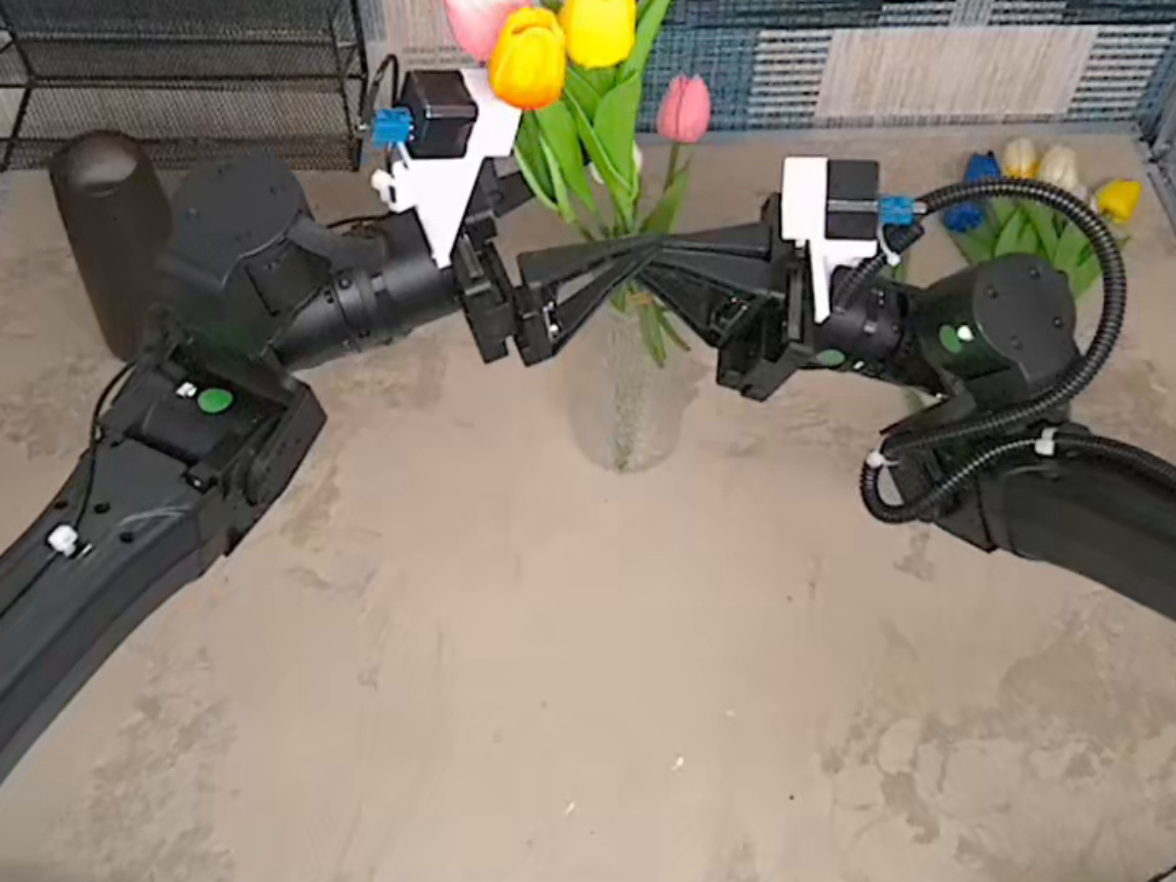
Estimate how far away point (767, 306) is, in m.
0.662
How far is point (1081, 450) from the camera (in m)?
0.626
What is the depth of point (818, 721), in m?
0.879
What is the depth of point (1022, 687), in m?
0.894
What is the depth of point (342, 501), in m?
0.988
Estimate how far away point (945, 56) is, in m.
1.229
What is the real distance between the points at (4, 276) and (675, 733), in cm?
71.2
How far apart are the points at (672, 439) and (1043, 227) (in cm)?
40.3
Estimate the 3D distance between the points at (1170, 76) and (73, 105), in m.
1.084
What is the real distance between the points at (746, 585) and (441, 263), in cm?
47.4
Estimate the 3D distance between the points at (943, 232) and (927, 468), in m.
0.540
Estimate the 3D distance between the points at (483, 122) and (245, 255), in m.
0.117
